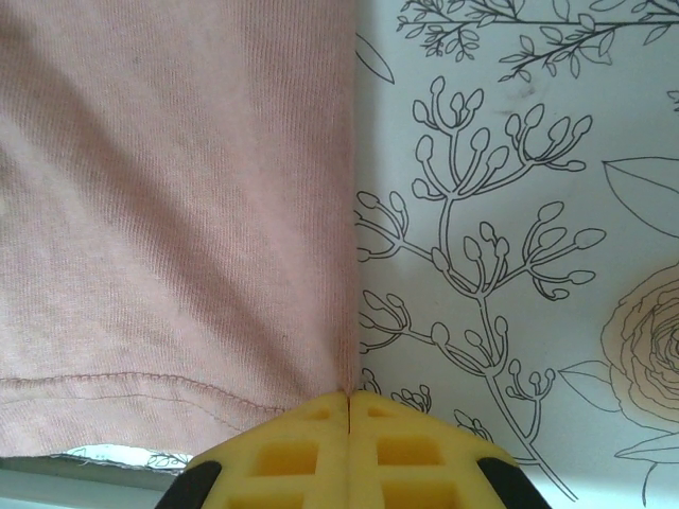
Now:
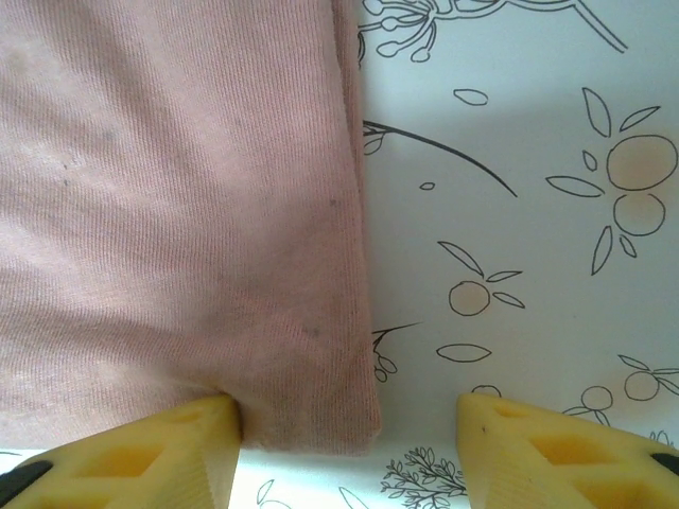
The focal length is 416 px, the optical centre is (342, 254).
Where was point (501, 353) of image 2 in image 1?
out of view
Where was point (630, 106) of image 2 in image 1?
out of view
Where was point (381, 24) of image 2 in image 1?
out of view
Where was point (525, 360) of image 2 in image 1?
out of view
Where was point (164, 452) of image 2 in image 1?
on the gripper
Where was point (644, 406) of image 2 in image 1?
out of view
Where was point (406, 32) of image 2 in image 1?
out of view
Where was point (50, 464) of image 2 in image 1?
on the gripper
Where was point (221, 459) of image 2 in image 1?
on the gripper
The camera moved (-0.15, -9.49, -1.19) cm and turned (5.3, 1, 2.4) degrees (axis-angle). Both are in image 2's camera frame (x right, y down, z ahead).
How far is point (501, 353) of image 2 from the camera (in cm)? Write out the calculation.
Match in image 1: out of view, so can't triangulate
Estimated depth ≈ 8.9 cm
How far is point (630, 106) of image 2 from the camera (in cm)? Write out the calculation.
Match in image 1: out of view, so can't triangulate
Estimated depth ≈ 7.9 cm
